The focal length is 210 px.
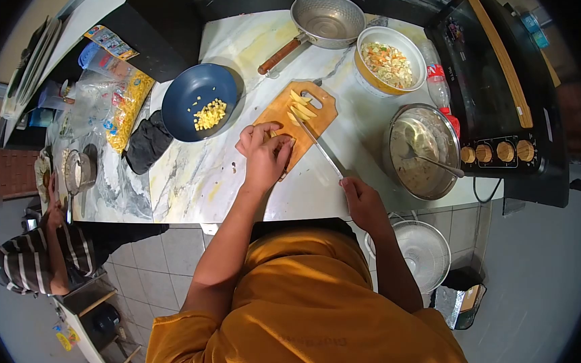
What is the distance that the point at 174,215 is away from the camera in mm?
475

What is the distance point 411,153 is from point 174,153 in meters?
0.594

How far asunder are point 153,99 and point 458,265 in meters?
2.388

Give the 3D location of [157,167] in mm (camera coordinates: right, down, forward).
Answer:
(-353, -42, 472)

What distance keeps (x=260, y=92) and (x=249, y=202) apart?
26.7cm

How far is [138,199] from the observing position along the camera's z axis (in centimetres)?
47.5

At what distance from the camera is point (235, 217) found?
0.379m

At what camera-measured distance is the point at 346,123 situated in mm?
462

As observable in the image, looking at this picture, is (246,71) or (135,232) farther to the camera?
(135,232)

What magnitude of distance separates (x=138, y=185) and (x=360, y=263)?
617 mm

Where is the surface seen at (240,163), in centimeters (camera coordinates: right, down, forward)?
(-11.5, -4.2, 47.1)

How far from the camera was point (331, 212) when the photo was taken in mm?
466

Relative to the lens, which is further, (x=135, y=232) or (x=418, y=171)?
(x=135, y=232)

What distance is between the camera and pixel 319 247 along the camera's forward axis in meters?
0.396

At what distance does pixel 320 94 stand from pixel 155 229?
126.1 cm

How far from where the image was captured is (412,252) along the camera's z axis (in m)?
0.990

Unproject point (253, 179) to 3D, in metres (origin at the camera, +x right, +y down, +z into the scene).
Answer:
(-0.069, -0.004, 0.390)

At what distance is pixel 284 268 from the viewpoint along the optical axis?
330 mm

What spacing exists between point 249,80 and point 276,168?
24.5 cm

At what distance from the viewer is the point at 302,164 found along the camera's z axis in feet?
1.543
